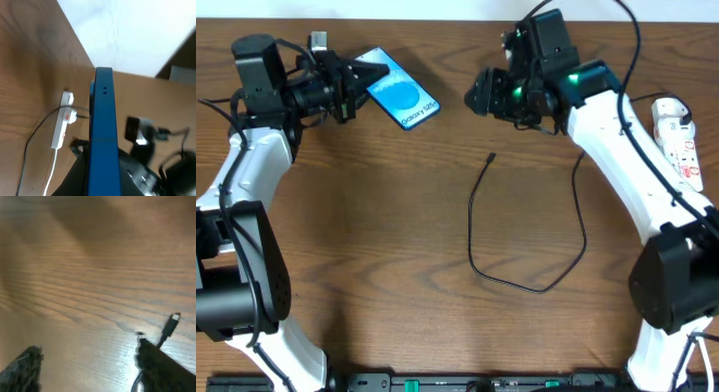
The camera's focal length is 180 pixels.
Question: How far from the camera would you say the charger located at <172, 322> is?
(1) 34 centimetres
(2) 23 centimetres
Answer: (2) 23 centimetres

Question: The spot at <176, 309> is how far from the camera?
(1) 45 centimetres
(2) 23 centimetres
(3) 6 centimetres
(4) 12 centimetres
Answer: (2) 23 centimetres

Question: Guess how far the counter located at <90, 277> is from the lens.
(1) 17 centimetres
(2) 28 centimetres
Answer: (2) 28 centimetres

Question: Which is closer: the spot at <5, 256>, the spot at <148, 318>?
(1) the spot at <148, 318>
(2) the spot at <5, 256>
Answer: (1) the spot at <148, 318>

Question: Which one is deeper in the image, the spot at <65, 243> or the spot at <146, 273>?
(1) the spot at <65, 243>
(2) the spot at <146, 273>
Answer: (1) the spot at <65, 243>

